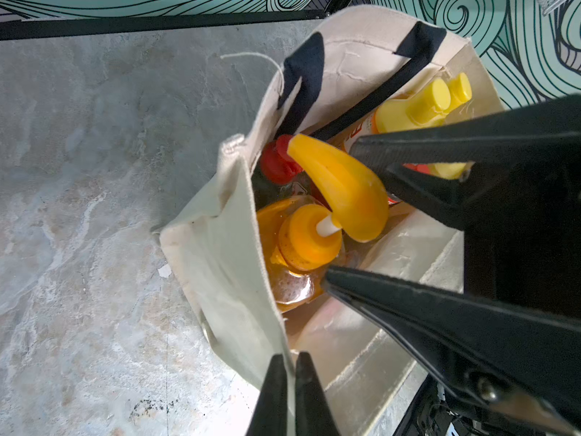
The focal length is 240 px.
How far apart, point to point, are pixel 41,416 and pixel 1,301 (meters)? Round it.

0.11 m

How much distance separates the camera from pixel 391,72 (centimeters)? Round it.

25 cm

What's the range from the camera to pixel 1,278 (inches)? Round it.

9 in

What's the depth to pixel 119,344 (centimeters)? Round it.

26 cm

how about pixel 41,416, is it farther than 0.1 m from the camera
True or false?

True

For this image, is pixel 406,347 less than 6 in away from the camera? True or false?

True

